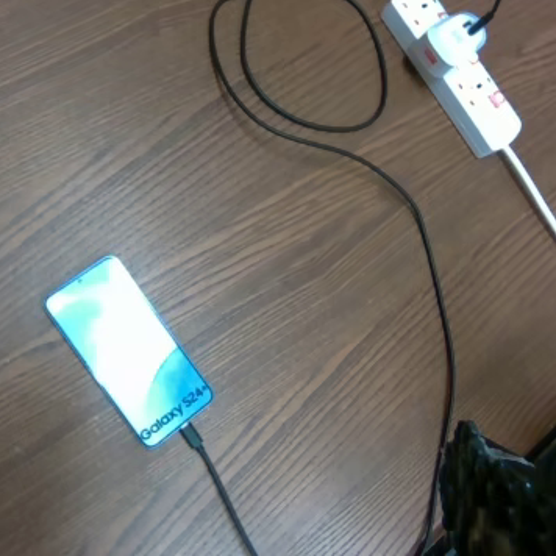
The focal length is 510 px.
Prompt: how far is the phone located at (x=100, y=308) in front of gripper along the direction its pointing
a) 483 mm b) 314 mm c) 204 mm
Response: b) 314 mm

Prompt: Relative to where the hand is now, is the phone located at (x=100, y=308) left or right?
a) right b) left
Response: b) left

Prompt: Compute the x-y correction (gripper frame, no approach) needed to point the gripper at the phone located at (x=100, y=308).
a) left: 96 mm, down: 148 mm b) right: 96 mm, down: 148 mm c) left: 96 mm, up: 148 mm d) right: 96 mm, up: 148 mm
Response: a) left: 96 mm, down: 148 mm

